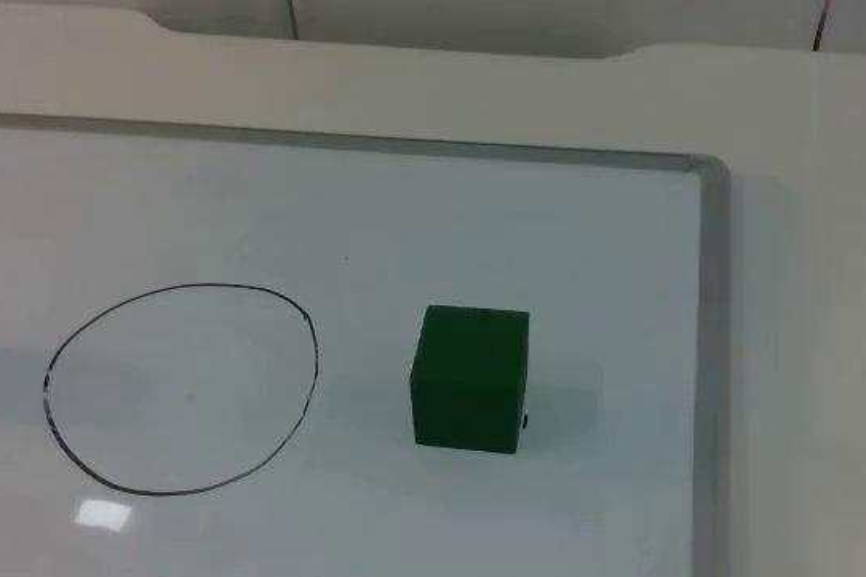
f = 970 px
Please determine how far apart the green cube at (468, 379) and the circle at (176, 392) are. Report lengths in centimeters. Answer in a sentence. I get 16.7 cm.
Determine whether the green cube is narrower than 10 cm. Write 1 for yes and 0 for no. 1
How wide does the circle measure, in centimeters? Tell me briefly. roughly 14.2 cm
